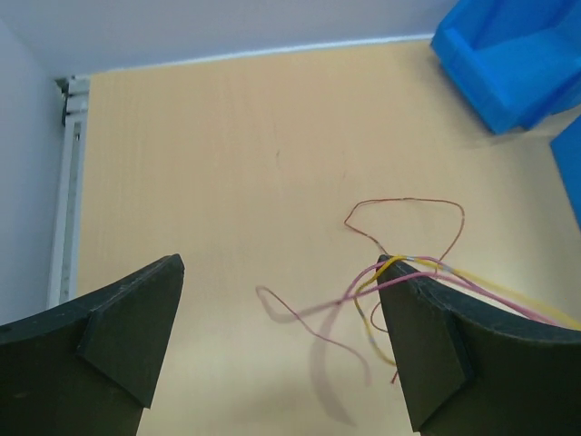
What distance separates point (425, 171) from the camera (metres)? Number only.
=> 0.405
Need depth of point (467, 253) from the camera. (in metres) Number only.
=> 0.367
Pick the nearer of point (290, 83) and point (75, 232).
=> point (75, 232)
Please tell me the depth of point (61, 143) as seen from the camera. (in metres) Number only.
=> 0.427
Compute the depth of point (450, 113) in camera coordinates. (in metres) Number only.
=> 0.440
